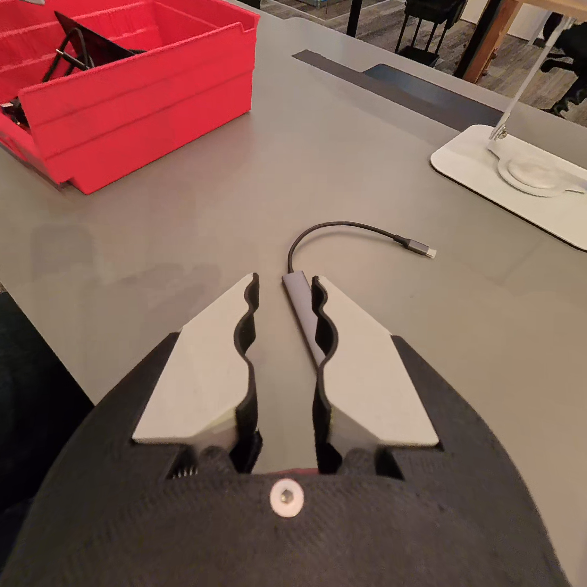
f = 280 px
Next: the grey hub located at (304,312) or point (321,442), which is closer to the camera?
Pretty sure it's point (321,442).
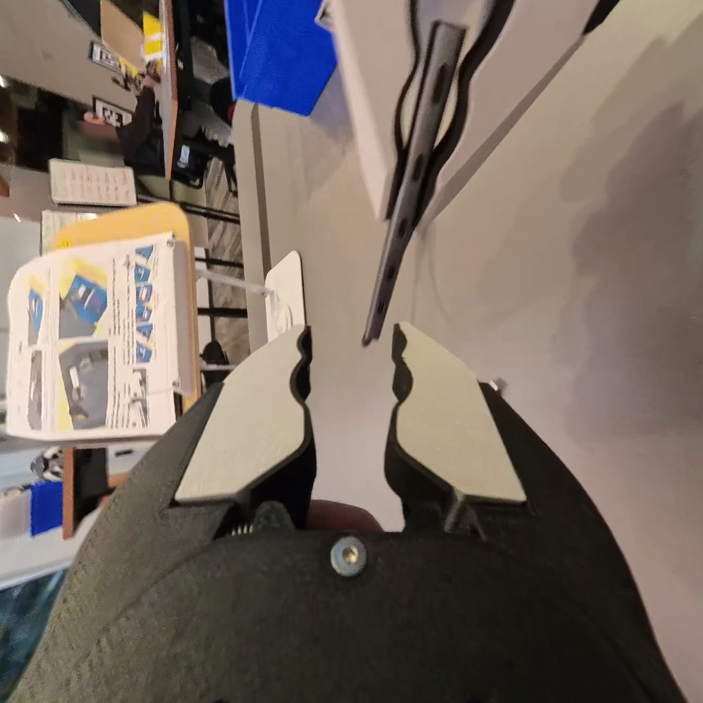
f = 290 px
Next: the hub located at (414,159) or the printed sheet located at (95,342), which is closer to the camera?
Pretty sure it's the hub.
